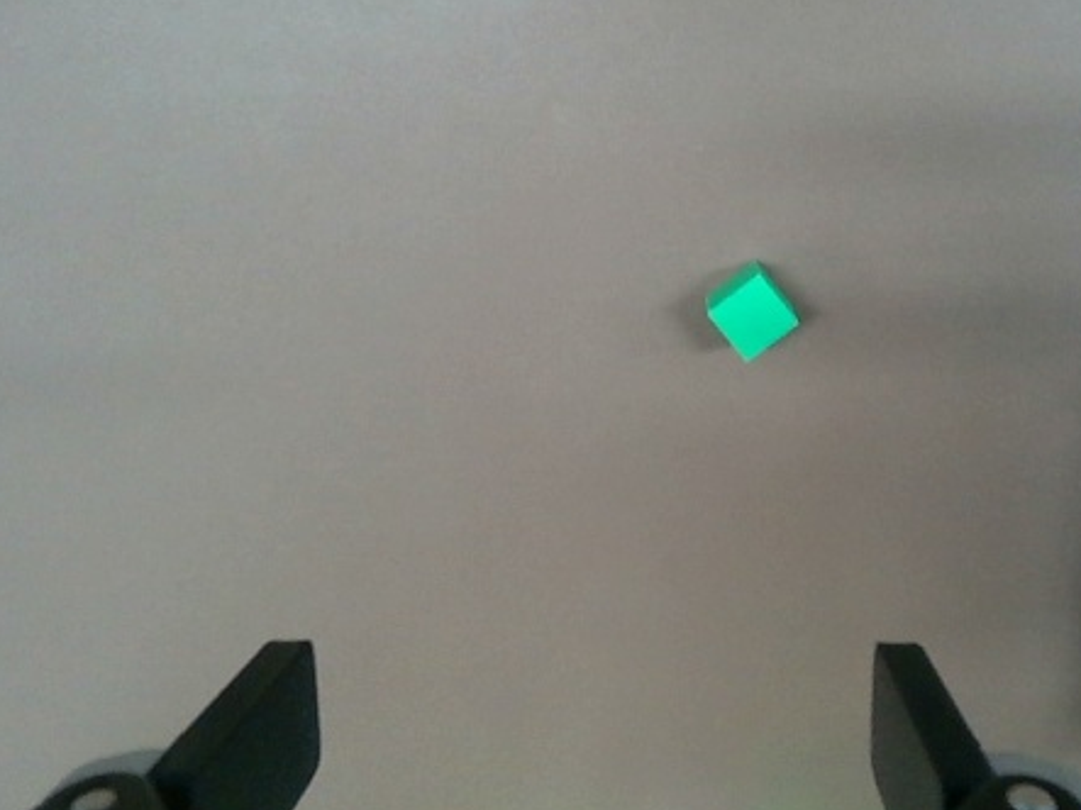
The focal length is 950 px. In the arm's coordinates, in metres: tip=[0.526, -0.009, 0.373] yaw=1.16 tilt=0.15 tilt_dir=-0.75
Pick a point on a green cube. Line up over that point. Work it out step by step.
Green cube: pixel (750, 311)
Where the gripper would land: (670, 304)
Error right in the image ≈ 0.043 m
Error up in the image ≈ 0.002 m
Image right, in the arm's axes = (cos(yaw), sin(yaw)) = (cos(1.16), sin(1.16)) = (0.399, 0.917)
Image up, in the arm's axes = (-sin(yaw), cos(yaw)) = (-0.917, 0.399)
Move = error right × image right + error up × image up = 0.043 × (0.399, 0.917) + 0.002 × (-0.917, 0.399) = (0.015, 0.040) m
New position = tip + move = (0.526, -0.009) + (0.015, 0.040) = (0.541, 0.031) m
Distance to move = √(0.015² + 0.040²) = 0.043 m
Lined up already (within 0.02 m)? 0.043 ≥ 0.02, so no
